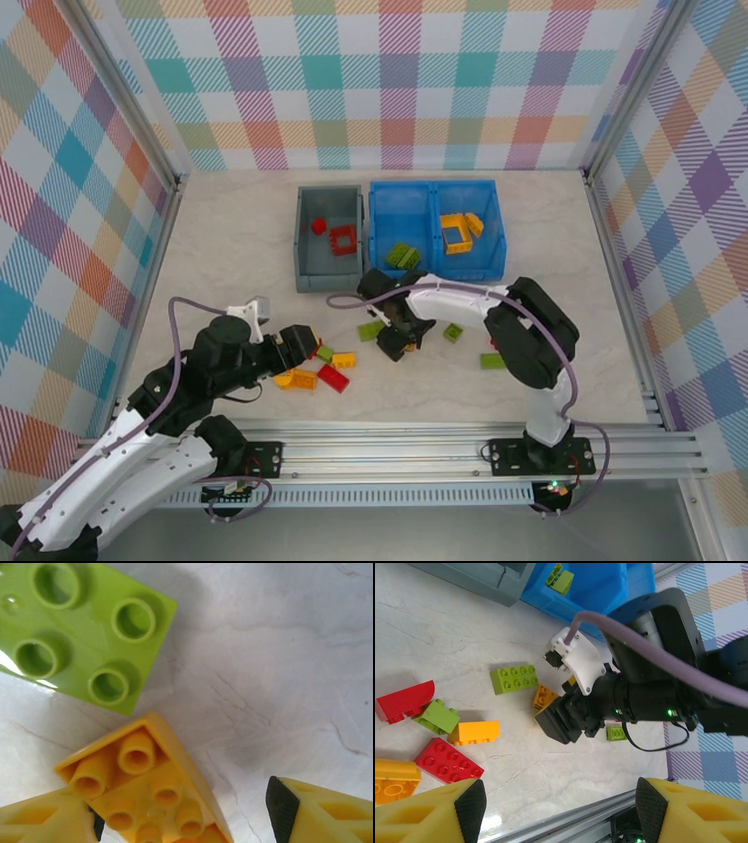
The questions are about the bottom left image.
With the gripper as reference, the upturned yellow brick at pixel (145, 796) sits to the left.
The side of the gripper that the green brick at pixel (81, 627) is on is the left.
